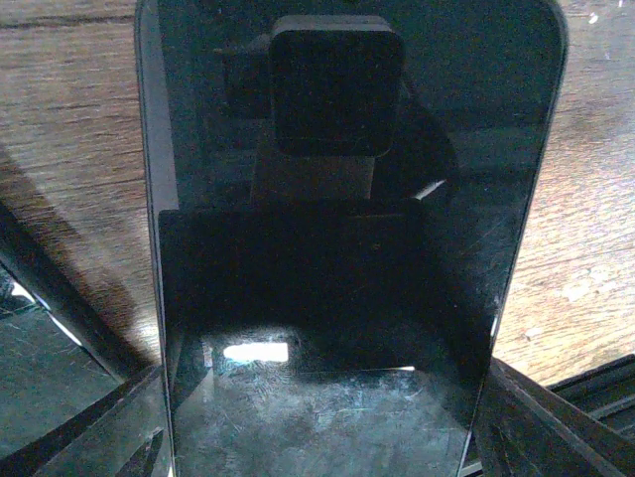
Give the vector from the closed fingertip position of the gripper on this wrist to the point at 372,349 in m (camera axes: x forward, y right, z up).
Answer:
(-0.014, 0.010, 0.012)

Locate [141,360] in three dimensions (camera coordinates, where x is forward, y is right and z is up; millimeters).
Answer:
(112, -52, -34)

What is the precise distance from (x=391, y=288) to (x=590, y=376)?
0.207 meters

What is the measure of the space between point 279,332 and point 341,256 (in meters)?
0.020

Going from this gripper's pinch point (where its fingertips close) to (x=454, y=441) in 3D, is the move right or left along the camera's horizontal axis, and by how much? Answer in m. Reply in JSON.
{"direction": "right", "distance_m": 0.031}

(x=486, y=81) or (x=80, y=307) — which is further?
(x=80, y=307)

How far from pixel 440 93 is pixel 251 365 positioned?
0.207ft

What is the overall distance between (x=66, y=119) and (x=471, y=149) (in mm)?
80

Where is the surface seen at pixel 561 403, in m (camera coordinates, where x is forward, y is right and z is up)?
(0.068, 0.042, -0.028)

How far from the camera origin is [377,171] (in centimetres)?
6.9

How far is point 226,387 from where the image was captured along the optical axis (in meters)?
0.082

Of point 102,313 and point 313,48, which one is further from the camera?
point 102,313

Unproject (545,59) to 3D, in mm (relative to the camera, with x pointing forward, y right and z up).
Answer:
(64, 37, 30)

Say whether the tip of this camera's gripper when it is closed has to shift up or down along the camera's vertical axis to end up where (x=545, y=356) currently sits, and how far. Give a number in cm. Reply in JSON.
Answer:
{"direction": "down", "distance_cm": 2.1}

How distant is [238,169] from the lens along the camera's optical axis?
6.7cm

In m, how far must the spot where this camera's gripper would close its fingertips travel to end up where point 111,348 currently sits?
0.054

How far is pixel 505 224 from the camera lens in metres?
0.074

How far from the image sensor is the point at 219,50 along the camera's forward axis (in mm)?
61

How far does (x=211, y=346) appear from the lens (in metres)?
0.079

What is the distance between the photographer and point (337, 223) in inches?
2.83

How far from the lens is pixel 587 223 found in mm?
150

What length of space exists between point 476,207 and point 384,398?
0.046m

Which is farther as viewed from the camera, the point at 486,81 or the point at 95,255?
the point at 95,255

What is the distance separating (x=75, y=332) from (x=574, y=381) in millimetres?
241

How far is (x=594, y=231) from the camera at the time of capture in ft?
0.504
